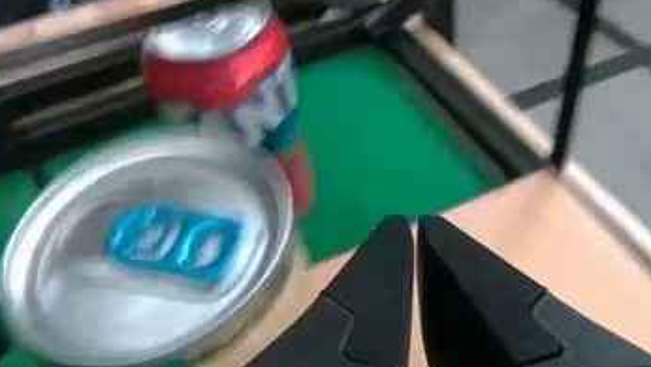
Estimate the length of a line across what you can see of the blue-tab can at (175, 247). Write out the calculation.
True span ≈ 5.1 cm
Edge pixels: (1, 264), (294, 237)
Apparent span = sqrt((294 - 1)^2 + (264 - 237)^2) = 294 px
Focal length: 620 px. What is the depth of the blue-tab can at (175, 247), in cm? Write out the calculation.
Depth = focal length * true span / apparent span = 620 * 5.1 / 294 = 10.8 cm
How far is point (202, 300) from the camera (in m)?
0.10
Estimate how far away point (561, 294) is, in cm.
24.5
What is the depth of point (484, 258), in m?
0.09
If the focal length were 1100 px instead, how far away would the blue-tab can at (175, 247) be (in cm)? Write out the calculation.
Depth = focal length * true span / apparent span = 1100 * 5.1 / 294 = 19.1 cm
